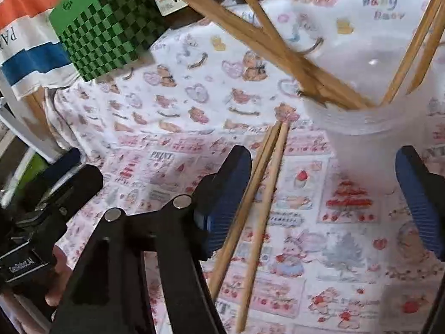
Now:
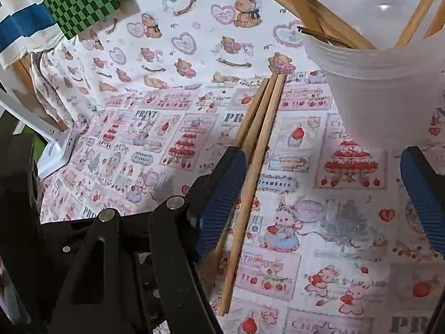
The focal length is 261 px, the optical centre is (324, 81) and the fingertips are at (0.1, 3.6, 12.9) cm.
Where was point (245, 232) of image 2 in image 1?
[257, 261]
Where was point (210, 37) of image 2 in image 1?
[221, 88]
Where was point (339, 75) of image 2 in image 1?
[334, 132]
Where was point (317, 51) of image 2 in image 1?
[314, 110]
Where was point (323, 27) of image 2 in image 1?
[319, 88]
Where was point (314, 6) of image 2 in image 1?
[309, 68]
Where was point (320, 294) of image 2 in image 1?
[321, 312]
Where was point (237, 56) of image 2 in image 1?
[246, 106]
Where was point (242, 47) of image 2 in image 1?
[251, 98]
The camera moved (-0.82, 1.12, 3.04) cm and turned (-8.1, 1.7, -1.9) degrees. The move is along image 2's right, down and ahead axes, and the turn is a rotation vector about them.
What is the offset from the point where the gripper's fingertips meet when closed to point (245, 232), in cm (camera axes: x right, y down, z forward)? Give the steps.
Match in image 1: (257, 261)
Lens distortion: too large to triangulate
Depth ≈ 16.5 cm
Right of the camera ≈ -5.9 cm
Down from the camera ≈ 11.3 cm
From the fingertips = (right, down, depth) − fingertips = (-5.9, 11.3, 16.5) − (0.1, 3.6, 12.9) = (-6.0, 7.7, 3.6) cm
Between the fingers? no
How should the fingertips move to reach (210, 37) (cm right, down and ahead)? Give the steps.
Match in image 1: (221, 88)
Lens distortion: too large to triangulate
Depth ≈ 26.5 cm
Right of the camera ≈ -12.5 cm
Down from the camera ≈ -4.8 cm
From the fingertips = (right, down, depth) − fingertips = (-12.5, -4.8, 26.5) − (0.1, 3.6, 12.9) = (-12.6, -8.4, 13.6) cm
Between the fingers? no
